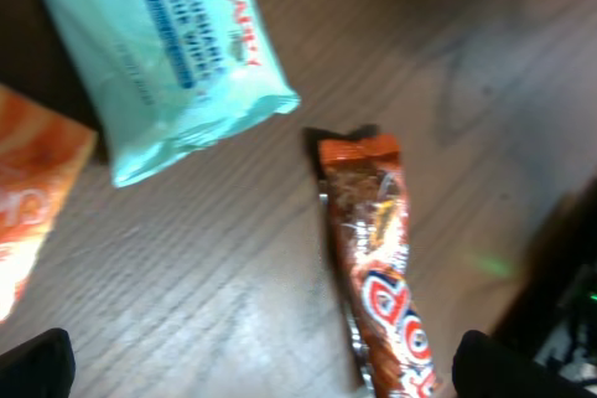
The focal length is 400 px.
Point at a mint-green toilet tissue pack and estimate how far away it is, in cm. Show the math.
Position in the image: (167, 44)
Opposite edges: (86, 85), (260, 20)
Span in pixels = √((260 - 86)² + (85 - 20)²) = 186 px
Real span ≈ 6.8 cm
Depth = focal length × real span / span in pixels = 400 × 6.8 / 186 = 14.6 cm
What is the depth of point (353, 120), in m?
0.216
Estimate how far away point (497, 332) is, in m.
0.312
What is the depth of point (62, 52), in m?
0.149
